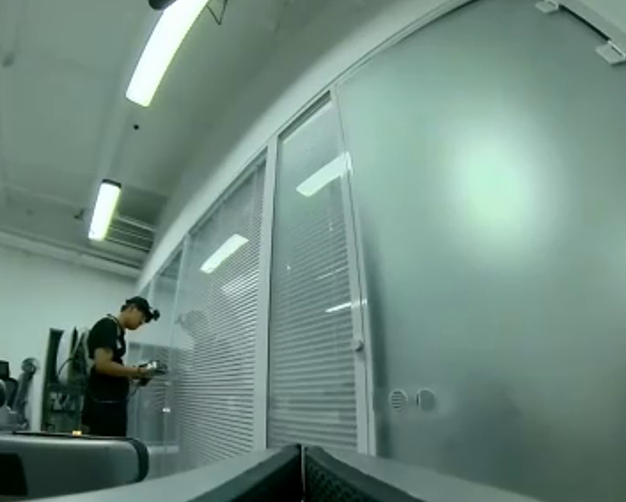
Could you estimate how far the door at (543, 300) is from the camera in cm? 40.4cm
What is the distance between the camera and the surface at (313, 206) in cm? 99.4cm
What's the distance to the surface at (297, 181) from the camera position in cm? 113.7cm
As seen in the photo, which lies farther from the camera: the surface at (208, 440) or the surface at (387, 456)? the surface at (208, 440)
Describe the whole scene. The view looks up and across an indoor room with pale walls and bright light fixtures on the ceiling. A row of glass panels, some with blinds and one frosted, runs along the right side. On the left, a person in a dark top and cap stands near some equipment, and dark and grey parts fill the bottom edge of the view.
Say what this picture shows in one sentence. A person in dark clothes and a cap stands in a room beside a long glass partition, looking down at something held in their hands.
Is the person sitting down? No, the person is standing.
